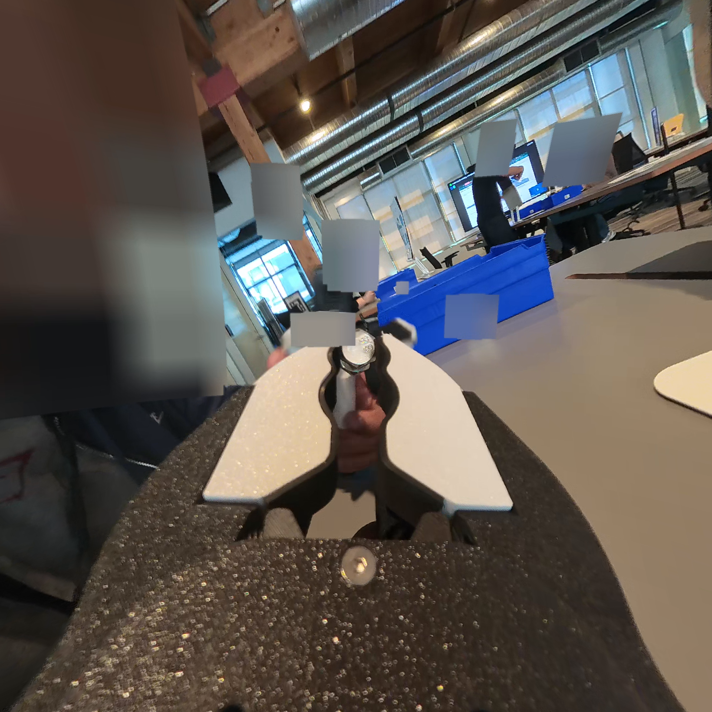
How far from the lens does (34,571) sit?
20.1 centimetres

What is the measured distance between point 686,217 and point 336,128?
4195 millimetres

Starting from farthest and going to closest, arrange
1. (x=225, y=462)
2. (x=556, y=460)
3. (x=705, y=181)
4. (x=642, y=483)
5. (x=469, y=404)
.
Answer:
1. (x=705, y=181)
2. (x=556, y=460)
3. (x=642, y=483)
4. (x=469, y=404)
5. (x=225, y=462)

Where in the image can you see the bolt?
(356,352)

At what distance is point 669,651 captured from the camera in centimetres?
10.3

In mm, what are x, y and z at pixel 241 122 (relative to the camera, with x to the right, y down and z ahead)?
(-1030, -2099, 2690)

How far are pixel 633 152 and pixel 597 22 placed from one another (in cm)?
252.8

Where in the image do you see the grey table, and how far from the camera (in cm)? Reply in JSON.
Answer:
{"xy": [577, 347], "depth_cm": 31.4}

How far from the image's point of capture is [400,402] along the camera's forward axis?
0.090 m

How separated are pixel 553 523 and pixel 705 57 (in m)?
0.363

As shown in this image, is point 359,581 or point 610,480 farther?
point 610,480

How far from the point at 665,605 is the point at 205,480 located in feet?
0.563

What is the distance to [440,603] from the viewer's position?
0.046 m

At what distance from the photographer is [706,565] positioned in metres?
0.118

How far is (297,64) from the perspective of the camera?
2.654m

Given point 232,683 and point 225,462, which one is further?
point 225,462

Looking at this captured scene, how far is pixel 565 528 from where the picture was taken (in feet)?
0.198

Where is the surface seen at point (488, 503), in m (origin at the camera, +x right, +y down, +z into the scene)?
(0.029, 0.032, 0.064)

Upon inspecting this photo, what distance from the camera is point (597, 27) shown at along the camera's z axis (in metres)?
4.162
